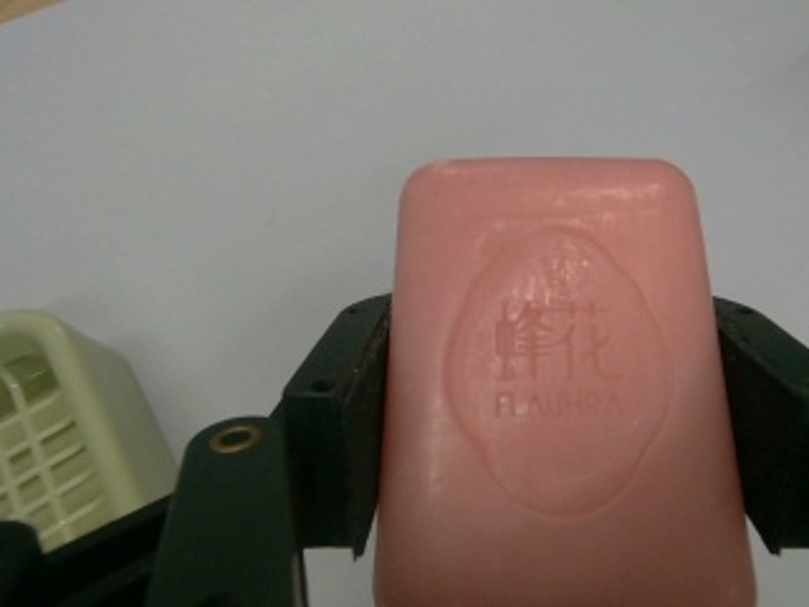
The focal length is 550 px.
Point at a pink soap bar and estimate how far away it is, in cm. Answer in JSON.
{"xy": [562, 499], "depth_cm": 7.3}
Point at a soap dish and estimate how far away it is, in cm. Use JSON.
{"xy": [59, 448], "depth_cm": 16.2}
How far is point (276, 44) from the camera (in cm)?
27.3
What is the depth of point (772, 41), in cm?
27.6
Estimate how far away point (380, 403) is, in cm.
8.1
